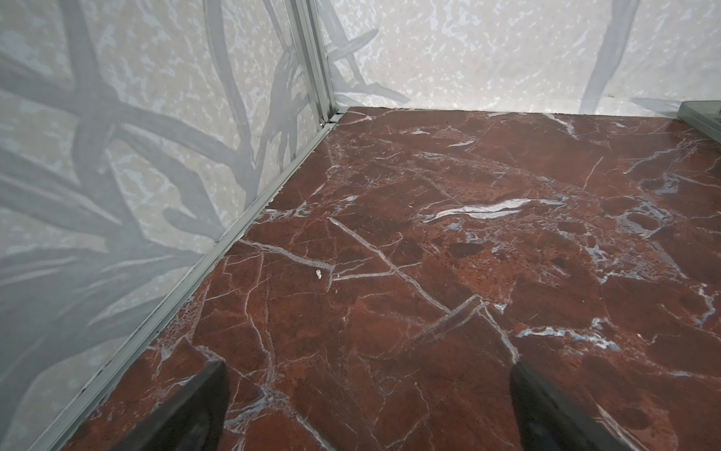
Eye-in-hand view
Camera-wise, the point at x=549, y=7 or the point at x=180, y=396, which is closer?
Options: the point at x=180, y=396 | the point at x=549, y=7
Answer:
the point at x=180, y=396
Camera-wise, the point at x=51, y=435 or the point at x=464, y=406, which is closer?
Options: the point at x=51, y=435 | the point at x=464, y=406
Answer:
the point at x=464, y=406
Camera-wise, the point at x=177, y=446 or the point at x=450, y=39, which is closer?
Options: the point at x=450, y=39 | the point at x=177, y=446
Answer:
the point at x=177, y=446
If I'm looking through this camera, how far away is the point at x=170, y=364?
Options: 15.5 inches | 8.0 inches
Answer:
8.0 inches
